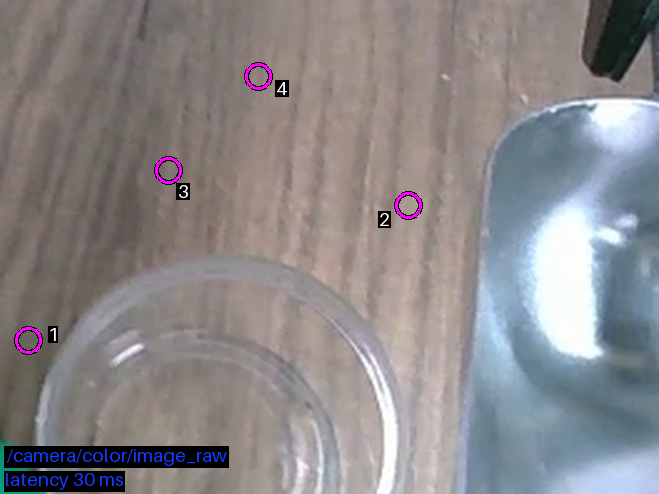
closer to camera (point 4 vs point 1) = point 1
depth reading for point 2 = 31cm
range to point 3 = 30cm
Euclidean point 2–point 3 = 8cm
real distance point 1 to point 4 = 11cm
